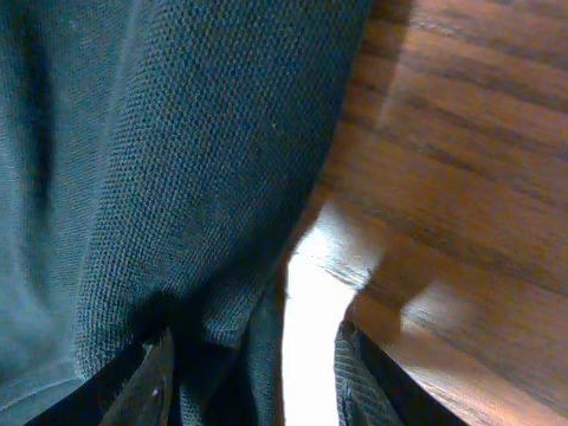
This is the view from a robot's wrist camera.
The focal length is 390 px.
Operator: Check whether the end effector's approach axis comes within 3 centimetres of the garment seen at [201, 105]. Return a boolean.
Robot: False
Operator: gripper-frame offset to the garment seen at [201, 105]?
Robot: Left: 1.0 centimetres, up: 5.8 centimetres, forward: 0.7 centimetres
